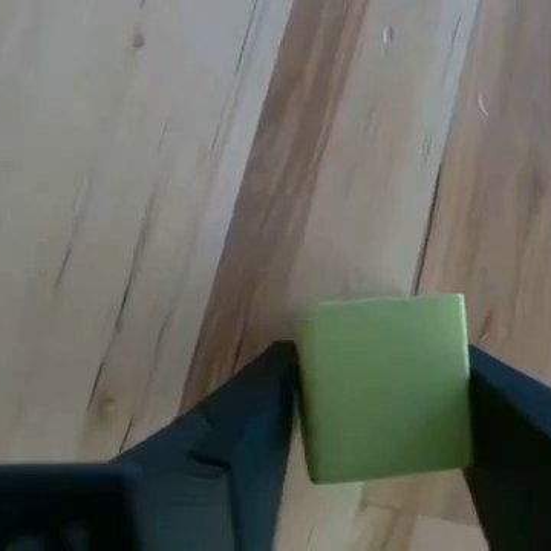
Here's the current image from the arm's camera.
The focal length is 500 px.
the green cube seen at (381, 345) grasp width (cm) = 2.9
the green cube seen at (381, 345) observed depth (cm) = 8.8
